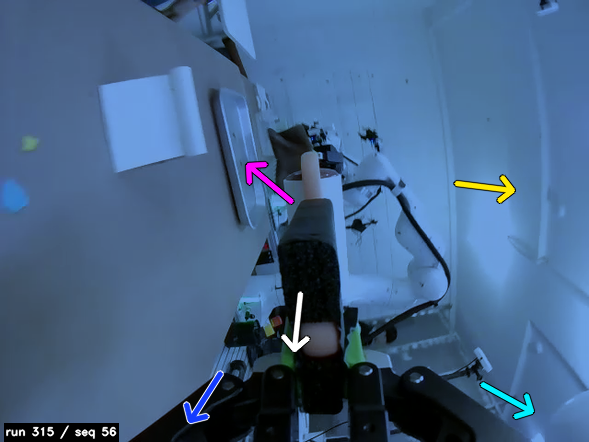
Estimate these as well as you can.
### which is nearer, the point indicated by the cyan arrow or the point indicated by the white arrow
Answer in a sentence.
Pretty sure it's the point indicated by the white arrow.

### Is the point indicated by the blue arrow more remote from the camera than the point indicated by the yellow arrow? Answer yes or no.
no

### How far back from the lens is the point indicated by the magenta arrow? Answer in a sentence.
Its depth is about 1.01 m.

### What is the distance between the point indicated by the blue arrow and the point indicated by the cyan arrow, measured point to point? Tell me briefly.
Roughly 3.43 m in a straight line.

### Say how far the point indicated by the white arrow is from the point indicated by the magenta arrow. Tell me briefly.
Somewhere around 0.95 m.

